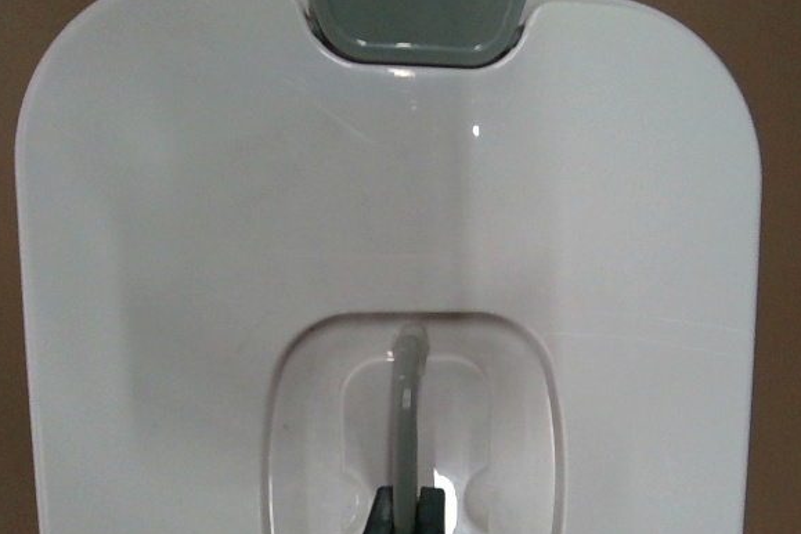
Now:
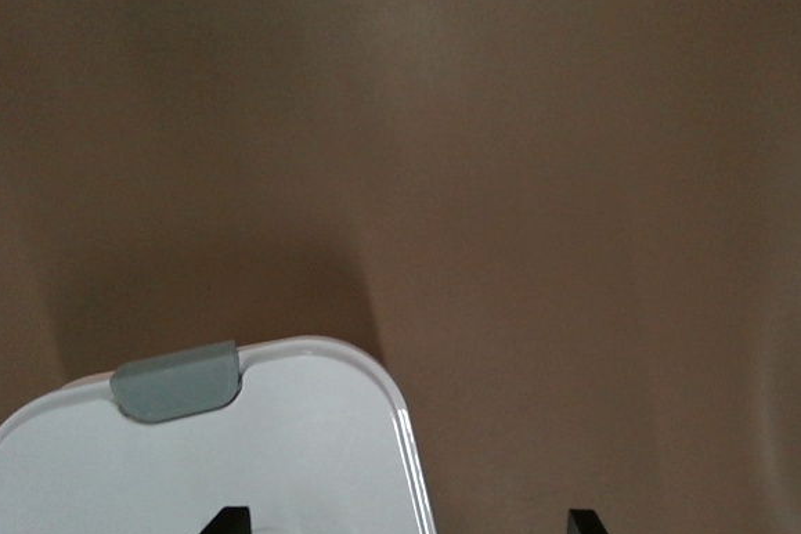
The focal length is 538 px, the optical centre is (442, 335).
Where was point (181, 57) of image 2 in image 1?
out of view
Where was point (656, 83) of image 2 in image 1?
out of view
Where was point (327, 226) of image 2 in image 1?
hidden
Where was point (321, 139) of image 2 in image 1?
out of view
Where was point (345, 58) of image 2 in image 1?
out of view
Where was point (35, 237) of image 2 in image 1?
out of view
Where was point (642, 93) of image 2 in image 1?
out of view
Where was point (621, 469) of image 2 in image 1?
out of view
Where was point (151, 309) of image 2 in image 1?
hidden
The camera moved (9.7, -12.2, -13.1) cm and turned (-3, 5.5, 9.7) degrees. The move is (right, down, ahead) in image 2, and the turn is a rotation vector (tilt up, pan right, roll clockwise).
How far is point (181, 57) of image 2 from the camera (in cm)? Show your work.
In image 1: out of view, so can't triangulate
Estimated depth ≈ 41.5 cm
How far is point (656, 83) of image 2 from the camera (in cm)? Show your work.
In image 1: out of view, so can't triangulate
Estimated depth ≈ 45.0 cm
